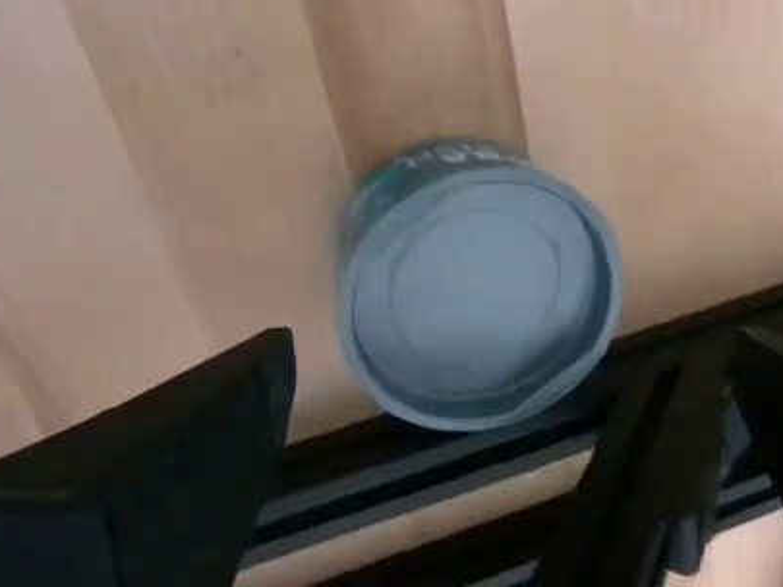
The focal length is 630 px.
1. Let me know the depth of the teal silver-topped can seen at <478, 286>.
The teal silver-topped can seen at <478, 286> sits 0.13 m from the camera.
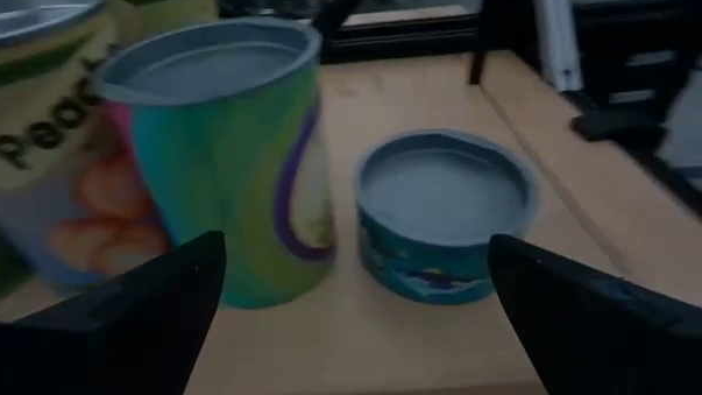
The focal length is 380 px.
2. Let me know the depth of the taller can seen at <231, 161>.
The taller can seen at <231, 161> sits 0.10 m from the camera.
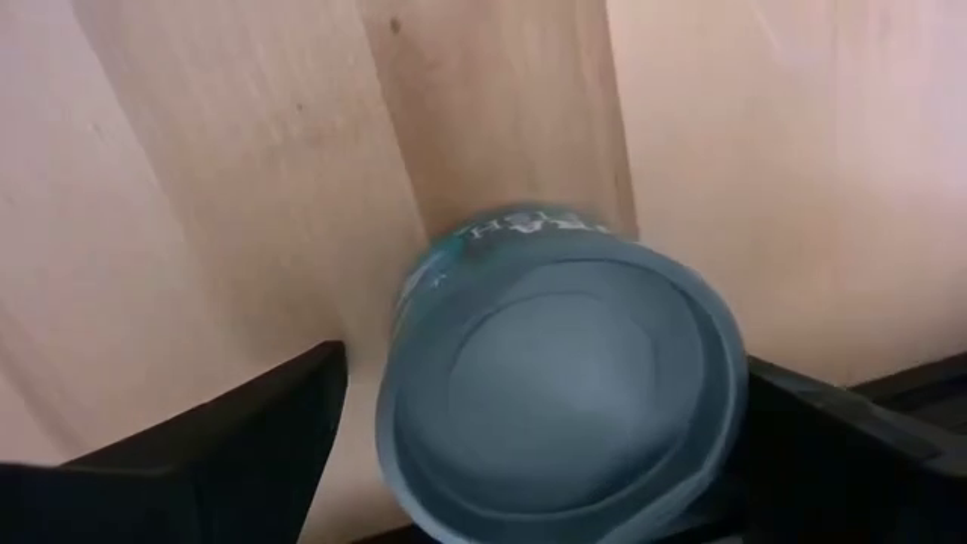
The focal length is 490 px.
3. Let me know the depth of the low bluish-grey can seen at <559, 399>.
The low bluish-grey can seen at <559, 399> sits 0.08 m from the camera.
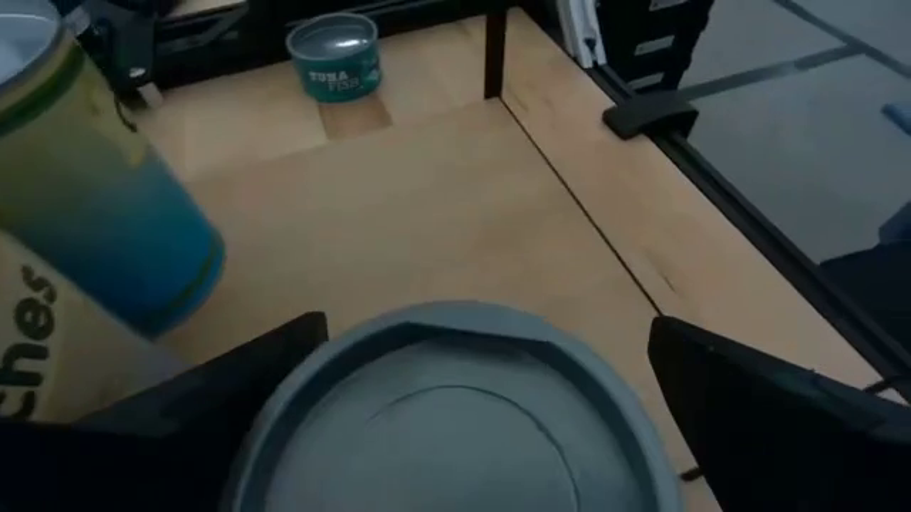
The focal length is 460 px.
4. Let me know the depth of the small tuna tin seen at <335, 59>.
The small tuna tin seen at <335, 59> sits 0.31 m from the camera.
